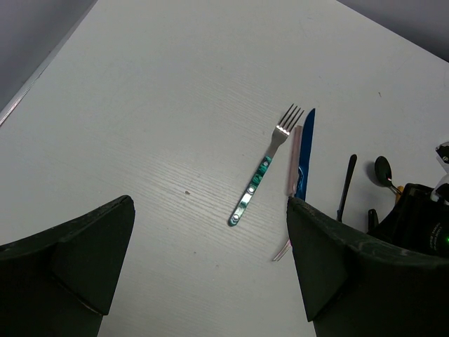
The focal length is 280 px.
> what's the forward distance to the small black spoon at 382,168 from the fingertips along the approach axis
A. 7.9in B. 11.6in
A
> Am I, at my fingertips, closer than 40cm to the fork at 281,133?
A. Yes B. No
A
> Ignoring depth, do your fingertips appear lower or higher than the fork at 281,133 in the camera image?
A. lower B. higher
A
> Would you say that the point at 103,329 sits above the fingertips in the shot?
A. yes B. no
B
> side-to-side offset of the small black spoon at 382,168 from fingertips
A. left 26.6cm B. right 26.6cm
B
